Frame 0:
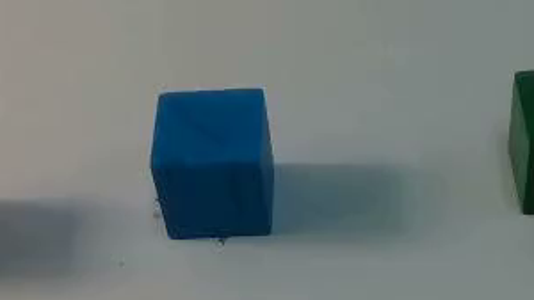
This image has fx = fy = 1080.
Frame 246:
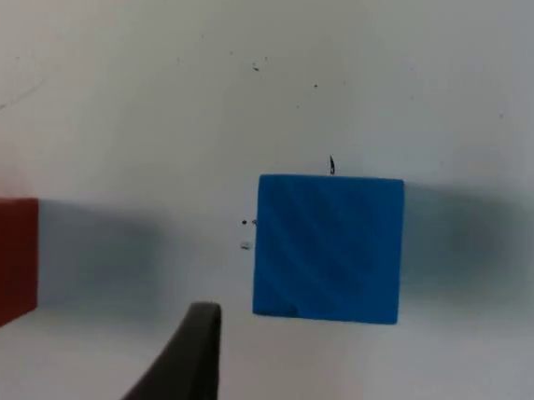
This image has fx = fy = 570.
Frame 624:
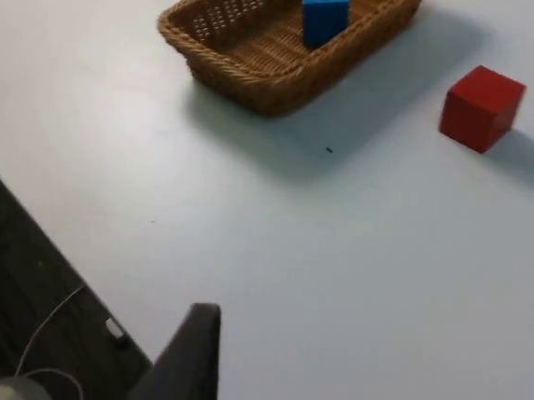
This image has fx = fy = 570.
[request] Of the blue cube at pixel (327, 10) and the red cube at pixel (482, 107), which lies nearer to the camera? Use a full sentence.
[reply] Between the blue cube at pixel (327, 10) and the red cube at pixel (482, 107), the one that comes first in depth is the red cube.
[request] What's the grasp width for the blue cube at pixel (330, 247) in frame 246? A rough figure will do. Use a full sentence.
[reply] The estimated width of the blue cube at pixel (330, 247) in frame 246 is 5 cm.
